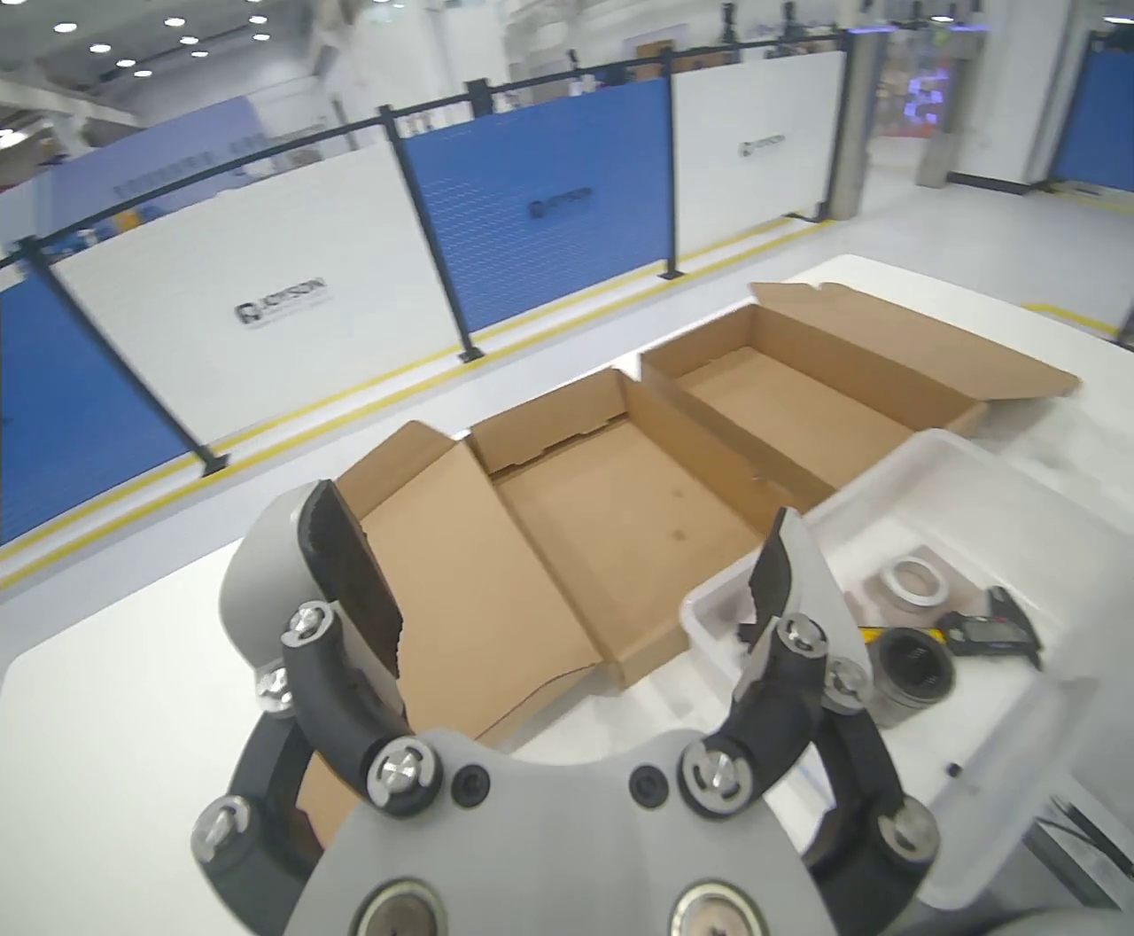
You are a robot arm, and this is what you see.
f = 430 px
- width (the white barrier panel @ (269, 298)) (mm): 967
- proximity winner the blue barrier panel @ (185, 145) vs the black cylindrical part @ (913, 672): black cylindrical part
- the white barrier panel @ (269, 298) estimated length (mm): 1430
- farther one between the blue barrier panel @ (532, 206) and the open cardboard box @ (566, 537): blue barrier panel
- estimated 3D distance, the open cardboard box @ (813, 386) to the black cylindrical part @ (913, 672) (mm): 409
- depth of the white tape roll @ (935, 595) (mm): 337
